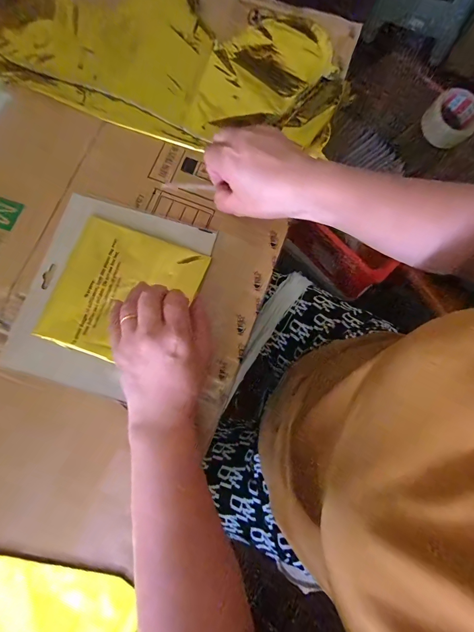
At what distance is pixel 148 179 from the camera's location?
1.160 feet

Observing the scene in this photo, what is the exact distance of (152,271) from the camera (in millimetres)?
326

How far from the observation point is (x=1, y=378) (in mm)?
304

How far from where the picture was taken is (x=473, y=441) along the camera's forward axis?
0.166 m

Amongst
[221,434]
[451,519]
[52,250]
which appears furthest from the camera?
[221,434]

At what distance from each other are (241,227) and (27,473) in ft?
1.046

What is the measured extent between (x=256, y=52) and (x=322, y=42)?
9.5 cm

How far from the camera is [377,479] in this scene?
0.640 ft

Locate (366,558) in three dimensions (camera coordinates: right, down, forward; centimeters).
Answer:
(7.1, 13.4, 17.1)

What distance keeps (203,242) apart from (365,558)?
0.290 meters

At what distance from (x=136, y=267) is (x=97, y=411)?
0.489 feet

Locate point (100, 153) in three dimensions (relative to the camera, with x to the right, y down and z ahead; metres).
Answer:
(-0.158, -0.188, 0.359)

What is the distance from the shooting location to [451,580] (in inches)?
5.46

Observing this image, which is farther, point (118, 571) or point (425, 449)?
point (118, 571)

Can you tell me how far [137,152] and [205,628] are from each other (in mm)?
433

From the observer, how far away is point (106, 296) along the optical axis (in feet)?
1.044

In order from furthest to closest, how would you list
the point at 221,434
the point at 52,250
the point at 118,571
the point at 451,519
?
the point at 221,434
the point at 52,250
the point at 118,571
the point at 451,519

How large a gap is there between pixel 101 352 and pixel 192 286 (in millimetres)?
112

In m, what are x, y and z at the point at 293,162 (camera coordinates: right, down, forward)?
(0.050, -0.136, 0.275)

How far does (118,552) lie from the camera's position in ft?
0.903

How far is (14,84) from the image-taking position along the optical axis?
0.368m

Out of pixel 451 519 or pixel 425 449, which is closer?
pixel 451 519
